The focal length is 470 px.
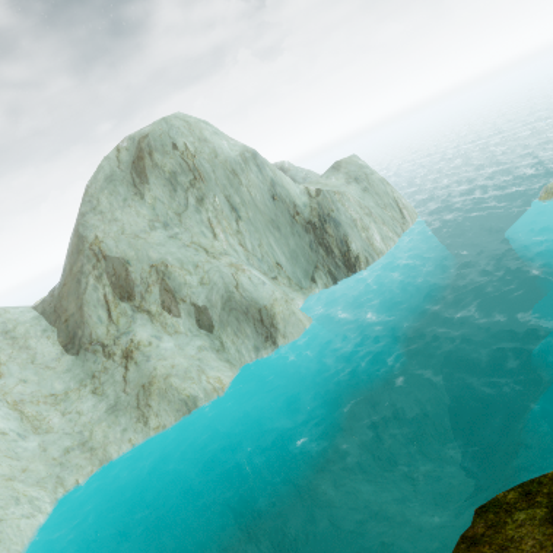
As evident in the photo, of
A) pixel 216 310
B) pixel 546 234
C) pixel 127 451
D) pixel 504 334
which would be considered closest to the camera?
pixel 127 451

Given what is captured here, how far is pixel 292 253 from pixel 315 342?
7.74 m

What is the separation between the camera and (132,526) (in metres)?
17.2

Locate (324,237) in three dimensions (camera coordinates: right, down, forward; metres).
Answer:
(2.92, -2.34, 31.18)

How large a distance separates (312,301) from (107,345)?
13.0 meters

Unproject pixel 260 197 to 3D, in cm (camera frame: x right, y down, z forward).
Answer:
(-118, -481, 3063)

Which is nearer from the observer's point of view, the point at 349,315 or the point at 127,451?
the point at 127,451

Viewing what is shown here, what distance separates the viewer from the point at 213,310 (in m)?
24.2

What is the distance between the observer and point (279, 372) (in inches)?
891

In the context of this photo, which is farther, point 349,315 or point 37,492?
point 349,315

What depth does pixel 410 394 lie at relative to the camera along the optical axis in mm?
25913

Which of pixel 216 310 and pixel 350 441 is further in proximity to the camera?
pixel 216 310

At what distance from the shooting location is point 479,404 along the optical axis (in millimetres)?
27783

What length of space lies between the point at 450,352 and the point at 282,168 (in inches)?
988

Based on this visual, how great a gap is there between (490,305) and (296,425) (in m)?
20.8

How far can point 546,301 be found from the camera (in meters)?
26.5

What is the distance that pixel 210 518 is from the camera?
58.5ft

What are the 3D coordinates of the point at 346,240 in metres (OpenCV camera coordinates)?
(4.33, -2.15, 31.41)

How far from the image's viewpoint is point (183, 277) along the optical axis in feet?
81.8

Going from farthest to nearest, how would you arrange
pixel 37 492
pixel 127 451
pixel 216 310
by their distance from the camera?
pixel 216 310, pixel 127 451, pixel 37 492

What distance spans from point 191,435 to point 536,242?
2332 centimetres

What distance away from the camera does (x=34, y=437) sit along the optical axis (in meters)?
19.0

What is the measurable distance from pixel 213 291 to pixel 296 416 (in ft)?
25.7
